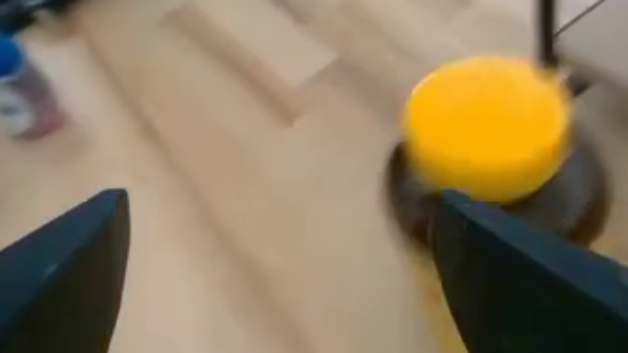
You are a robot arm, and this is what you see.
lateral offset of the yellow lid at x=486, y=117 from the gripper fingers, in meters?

0.066m to the right or so.

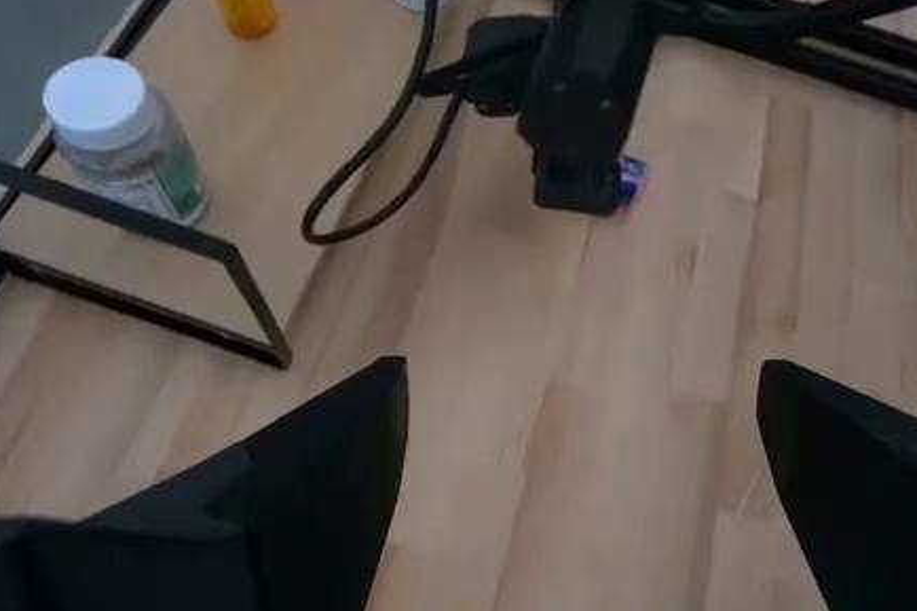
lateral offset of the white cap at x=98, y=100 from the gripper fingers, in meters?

0.241m to the left or so.

